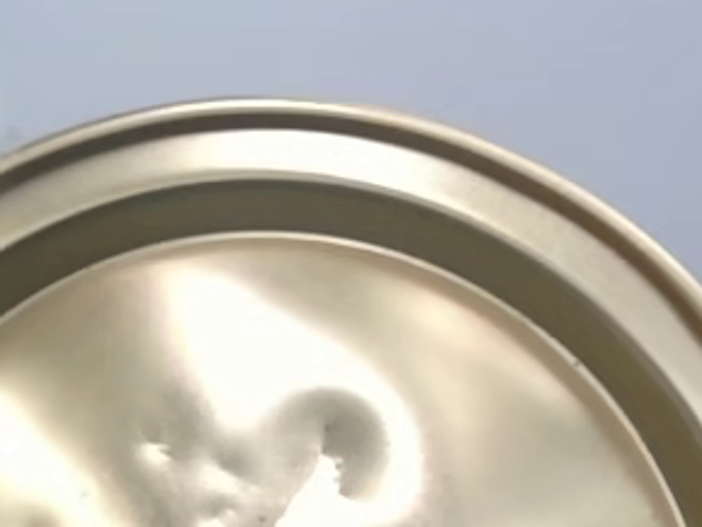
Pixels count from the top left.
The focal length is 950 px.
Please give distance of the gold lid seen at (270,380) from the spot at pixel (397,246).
~0.031 meters

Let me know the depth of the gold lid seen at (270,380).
~0.152 meters

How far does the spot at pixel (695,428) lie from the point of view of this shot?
~0.146 meters

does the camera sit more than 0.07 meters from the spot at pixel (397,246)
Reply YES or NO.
YES

